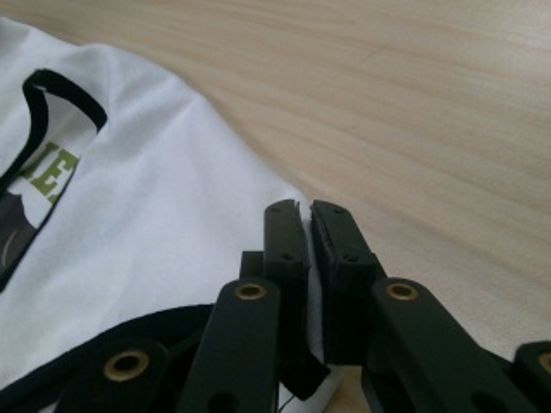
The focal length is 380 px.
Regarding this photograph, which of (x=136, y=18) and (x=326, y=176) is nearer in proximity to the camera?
(x=326, y=176)

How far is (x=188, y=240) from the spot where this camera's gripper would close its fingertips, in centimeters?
3.9

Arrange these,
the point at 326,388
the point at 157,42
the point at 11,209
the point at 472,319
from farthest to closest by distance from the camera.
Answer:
the point at 157,42
the point at 11,209
the point at 472,319
the point at 326,388

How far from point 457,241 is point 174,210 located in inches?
3.84

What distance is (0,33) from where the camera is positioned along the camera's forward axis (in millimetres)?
237

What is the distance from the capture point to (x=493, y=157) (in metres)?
0.126

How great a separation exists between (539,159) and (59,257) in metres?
0.179

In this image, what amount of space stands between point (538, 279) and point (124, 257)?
134mm

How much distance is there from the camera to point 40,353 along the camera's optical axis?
123 millimetres

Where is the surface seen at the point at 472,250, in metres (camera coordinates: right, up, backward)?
(0.060, -0.013, -0.114)

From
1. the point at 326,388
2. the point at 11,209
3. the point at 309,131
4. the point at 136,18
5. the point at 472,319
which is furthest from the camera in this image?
the point at 136,18

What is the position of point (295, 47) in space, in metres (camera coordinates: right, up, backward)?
(0.010, 0.078, -0.183)

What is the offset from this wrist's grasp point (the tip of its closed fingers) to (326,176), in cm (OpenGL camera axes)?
(1.3, 1.8, -3.0)

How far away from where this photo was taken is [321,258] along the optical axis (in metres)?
0.086

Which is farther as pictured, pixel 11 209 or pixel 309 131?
pixel 11 209

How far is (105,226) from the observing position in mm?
153

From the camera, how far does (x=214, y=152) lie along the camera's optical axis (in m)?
0.145

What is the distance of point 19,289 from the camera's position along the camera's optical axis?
0.480 ft

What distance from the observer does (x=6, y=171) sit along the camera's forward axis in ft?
0.640

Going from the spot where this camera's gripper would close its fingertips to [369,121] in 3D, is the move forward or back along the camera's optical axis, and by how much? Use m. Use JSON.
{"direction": "forward", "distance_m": 0.036}

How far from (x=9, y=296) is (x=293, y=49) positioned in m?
0.166

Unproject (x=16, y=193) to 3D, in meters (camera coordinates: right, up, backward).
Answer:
(-0.133, 0.007, -0.188)

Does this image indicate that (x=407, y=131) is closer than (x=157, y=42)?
Yes

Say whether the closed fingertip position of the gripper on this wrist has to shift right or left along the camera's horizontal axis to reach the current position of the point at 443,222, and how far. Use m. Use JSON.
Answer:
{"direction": "right", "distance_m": 0.047}

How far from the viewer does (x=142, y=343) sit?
0.059 meters

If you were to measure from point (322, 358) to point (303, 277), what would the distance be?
20 millimetres

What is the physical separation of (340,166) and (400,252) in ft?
0.132
